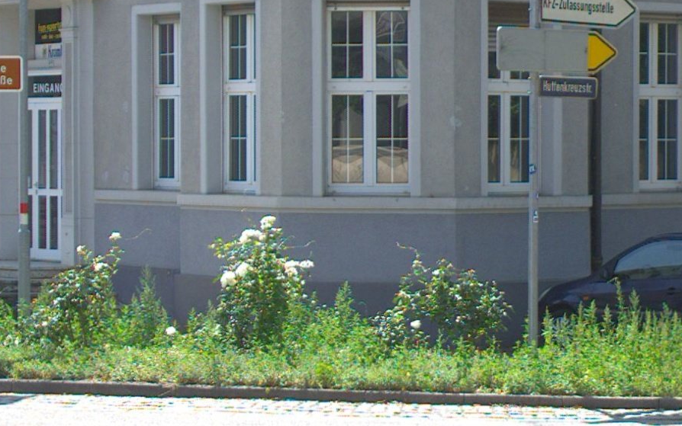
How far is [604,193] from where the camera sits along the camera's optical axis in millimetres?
30556

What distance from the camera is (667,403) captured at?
21016mm

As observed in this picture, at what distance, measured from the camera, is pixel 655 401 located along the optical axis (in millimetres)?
20993

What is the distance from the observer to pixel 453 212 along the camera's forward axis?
2942cm

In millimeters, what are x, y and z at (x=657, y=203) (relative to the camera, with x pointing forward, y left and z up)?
(31980, -3882, 117)

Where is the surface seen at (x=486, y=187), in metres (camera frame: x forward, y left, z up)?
(29.49, -1.64, 0.28)

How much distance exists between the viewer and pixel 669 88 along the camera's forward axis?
32527 mm

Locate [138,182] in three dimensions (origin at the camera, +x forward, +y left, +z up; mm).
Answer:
(33841, 2624, 390)

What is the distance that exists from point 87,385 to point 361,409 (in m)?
2.61

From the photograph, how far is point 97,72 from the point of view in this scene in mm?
34181

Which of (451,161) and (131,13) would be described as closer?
(451,161)

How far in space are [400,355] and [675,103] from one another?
38.1 feet

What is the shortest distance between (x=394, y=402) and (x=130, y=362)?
2495 mm

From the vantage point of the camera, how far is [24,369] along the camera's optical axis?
22.5m

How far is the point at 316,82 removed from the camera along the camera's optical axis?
29.7m

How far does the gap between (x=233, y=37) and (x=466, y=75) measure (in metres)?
3.11

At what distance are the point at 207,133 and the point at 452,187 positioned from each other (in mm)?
4763

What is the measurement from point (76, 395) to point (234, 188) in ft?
31.0

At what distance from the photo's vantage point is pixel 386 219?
96.9ft
